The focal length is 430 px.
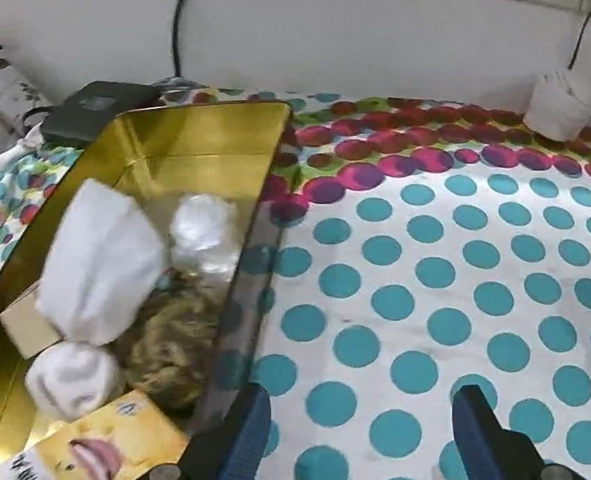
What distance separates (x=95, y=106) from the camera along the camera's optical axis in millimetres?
409

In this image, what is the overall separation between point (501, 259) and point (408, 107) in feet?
0.635

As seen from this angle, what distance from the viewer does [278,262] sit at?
0.263m

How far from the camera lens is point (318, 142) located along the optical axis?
0.350 metres

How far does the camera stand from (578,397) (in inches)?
6.82

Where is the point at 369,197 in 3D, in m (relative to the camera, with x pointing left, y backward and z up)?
(-0.051, -0.295, 0.030)

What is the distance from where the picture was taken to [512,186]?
29.0cm

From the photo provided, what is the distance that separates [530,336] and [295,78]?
32.8 cm

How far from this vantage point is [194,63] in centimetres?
42.7

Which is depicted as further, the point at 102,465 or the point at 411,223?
the point at 411,223

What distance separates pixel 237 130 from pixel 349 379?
0.677 ft

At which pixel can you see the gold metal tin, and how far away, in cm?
(201, 132), 32.7 cm

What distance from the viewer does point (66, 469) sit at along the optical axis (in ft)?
0.430

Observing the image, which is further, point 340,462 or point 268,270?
point 268,270

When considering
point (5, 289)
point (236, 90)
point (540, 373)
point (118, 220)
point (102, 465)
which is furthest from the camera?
point (236, 90)

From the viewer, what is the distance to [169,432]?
15.8 cm

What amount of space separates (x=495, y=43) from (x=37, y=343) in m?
0.414

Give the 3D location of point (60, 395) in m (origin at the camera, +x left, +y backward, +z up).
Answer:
(0.109, -0.162, -0.066)

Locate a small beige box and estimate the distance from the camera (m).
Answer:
(26, 325), 0.184 m
